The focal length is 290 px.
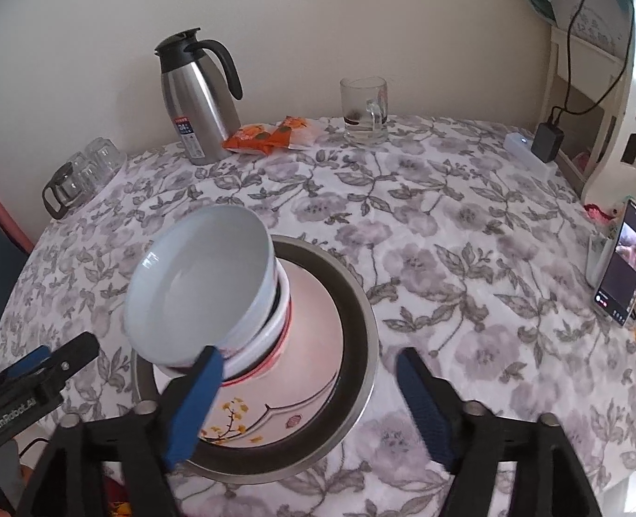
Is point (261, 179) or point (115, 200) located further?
point (115, 200)

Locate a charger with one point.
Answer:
(546, 137)

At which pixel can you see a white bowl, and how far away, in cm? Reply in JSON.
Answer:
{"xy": [199, 289], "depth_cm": 18.6}

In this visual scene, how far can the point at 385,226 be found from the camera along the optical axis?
36.0cm

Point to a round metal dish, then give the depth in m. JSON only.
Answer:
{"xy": [357, 317], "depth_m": 0.228}

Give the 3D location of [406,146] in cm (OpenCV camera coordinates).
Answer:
(15.7, -19.9, 46.5)

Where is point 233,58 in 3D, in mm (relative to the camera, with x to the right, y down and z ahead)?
(-175, -434, 490)

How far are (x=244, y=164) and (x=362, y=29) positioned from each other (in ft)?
1.208

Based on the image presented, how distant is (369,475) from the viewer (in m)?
0.195

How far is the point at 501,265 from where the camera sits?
0.988 ft

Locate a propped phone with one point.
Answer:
(625, 261)

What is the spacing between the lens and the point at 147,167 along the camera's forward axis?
58.1 cm

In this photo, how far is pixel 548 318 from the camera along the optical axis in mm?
249

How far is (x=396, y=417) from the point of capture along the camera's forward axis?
226mm

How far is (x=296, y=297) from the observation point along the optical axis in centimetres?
25.7

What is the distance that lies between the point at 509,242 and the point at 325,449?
0.329 metres

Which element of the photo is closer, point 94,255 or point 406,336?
point 406,336

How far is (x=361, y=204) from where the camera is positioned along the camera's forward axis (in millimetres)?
390

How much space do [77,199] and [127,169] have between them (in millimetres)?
158

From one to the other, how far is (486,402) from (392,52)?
610 millimetres

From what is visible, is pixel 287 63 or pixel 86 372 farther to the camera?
pixel 287 63
